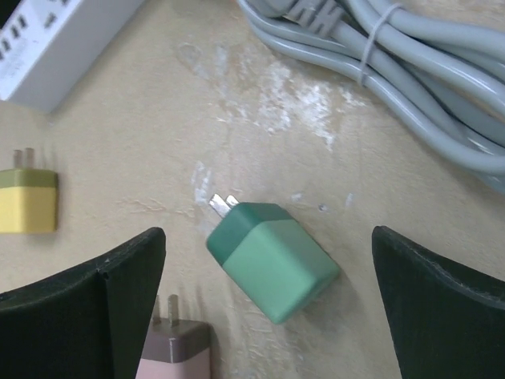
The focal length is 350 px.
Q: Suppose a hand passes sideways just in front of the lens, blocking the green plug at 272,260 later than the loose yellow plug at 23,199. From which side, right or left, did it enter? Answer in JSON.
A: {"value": "left"}
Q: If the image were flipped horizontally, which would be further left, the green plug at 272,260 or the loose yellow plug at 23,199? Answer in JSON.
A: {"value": "the green plug"}
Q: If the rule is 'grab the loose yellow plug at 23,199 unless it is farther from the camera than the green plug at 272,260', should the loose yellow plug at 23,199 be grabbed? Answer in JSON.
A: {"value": "no"}
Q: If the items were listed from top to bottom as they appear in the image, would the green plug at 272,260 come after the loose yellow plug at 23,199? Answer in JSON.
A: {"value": "yes"}
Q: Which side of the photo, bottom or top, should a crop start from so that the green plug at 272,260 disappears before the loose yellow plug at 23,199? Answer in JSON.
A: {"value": "bottom"}
